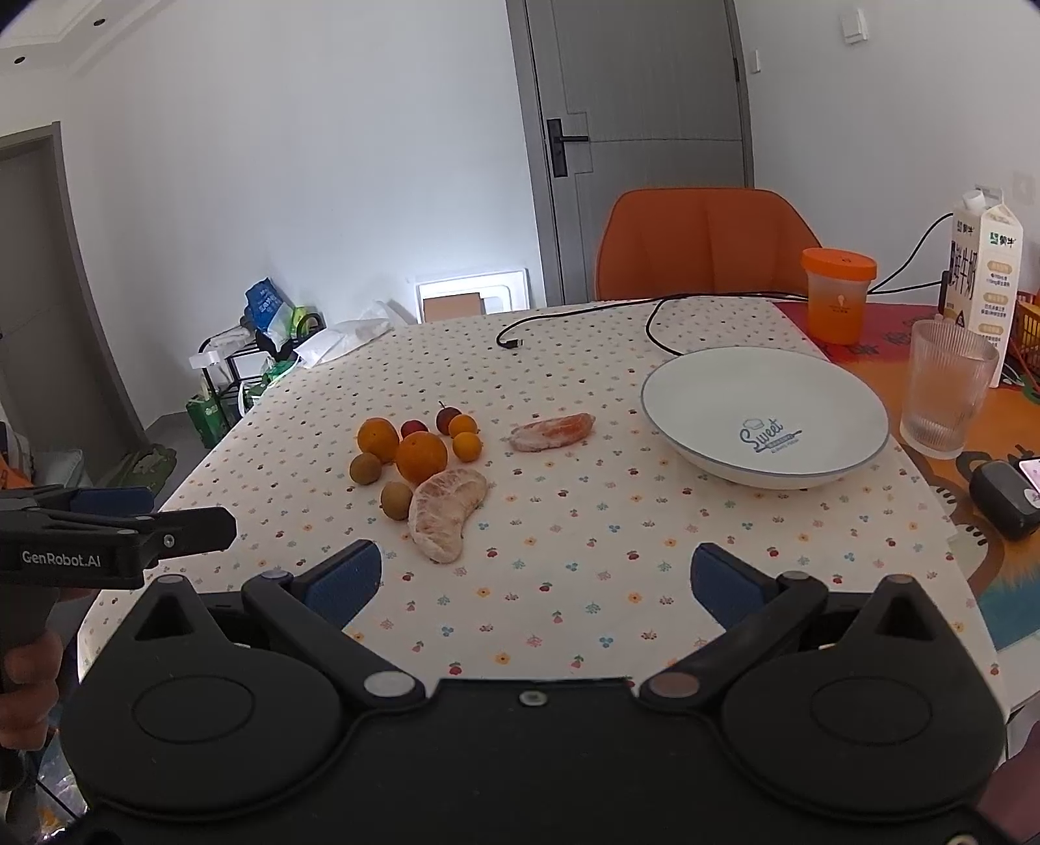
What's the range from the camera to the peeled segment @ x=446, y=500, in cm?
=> About 33.0 centimeters.
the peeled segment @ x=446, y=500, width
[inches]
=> Roughly 1.5 inches.
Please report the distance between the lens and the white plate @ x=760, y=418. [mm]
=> That's 378 millimeters.
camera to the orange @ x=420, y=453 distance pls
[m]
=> Its depth is about 0.356 meters.
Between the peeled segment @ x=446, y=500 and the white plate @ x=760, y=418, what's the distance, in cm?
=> Around 26.2 centimeters, point to point.
